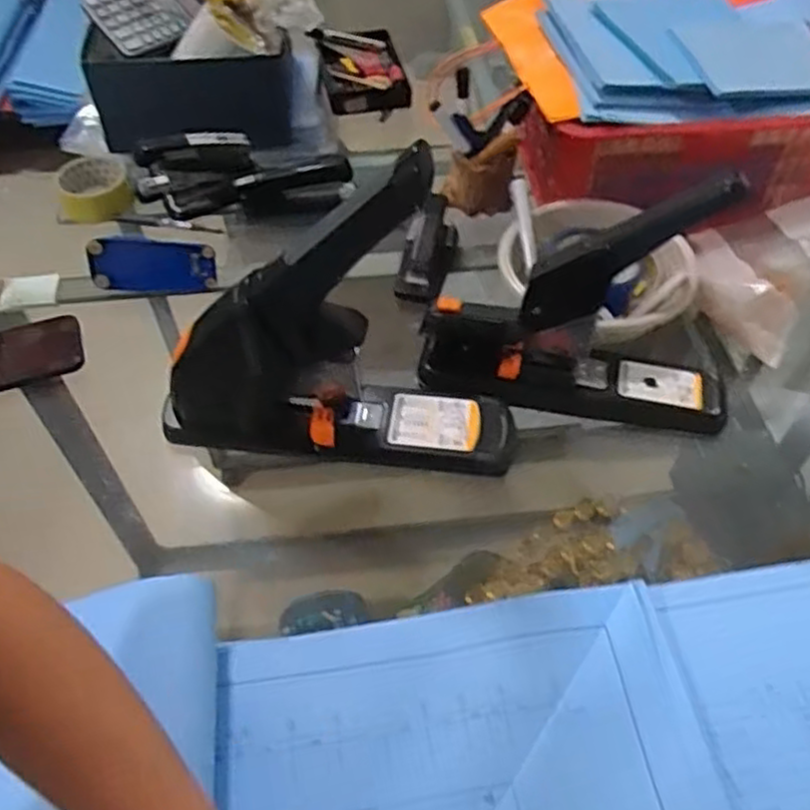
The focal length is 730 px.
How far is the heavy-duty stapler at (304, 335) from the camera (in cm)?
59.5
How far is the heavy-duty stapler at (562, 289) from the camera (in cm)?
64.4
